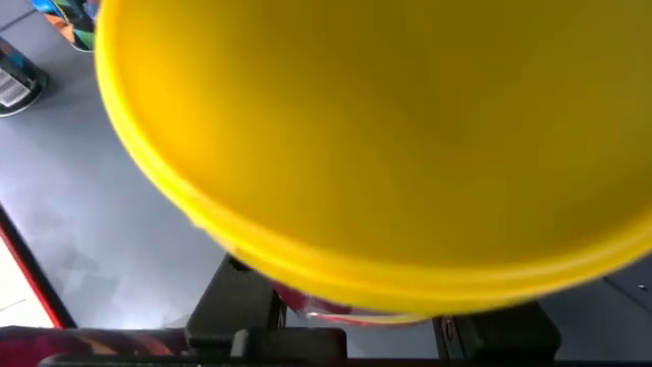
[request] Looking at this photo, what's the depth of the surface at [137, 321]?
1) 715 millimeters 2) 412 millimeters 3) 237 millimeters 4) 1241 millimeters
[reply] 3
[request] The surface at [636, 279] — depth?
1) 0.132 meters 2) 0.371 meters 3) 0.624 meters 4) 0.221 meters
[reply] 4
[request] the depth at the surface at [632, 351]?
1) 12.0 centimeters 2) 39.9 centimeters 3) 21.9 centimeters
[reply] 3
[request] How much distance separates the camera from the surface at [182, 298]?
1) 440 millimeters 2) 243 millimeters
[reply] 2
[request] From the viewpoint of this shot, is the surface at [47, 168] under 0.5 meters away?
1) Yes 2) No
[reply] 1
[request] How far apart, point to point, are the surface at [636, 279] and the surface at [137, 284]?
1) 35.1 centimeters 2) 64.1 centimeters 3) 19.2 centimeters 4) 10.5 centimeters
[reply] 1
